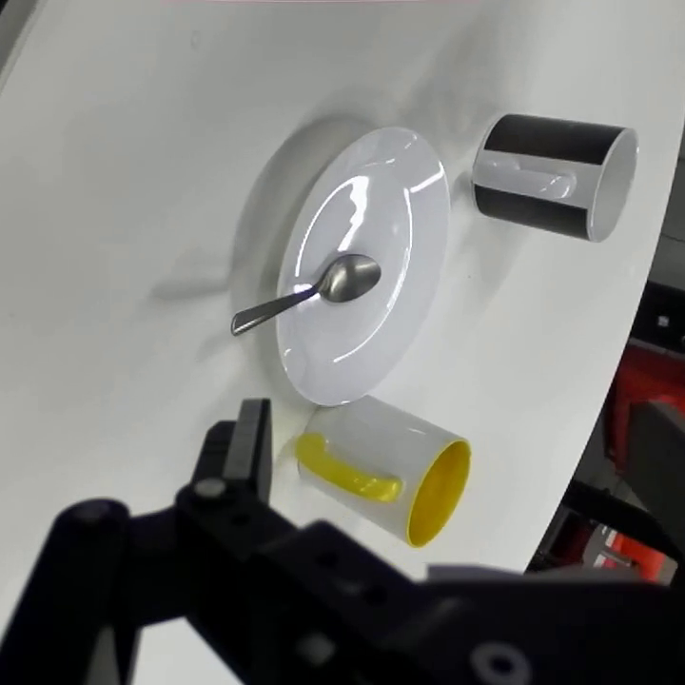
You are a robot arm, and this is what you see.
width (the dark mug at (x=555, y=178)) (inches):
3.3
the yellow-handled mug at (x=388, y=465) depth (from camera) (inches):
16.7
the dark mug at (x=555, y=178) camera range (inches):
18.8
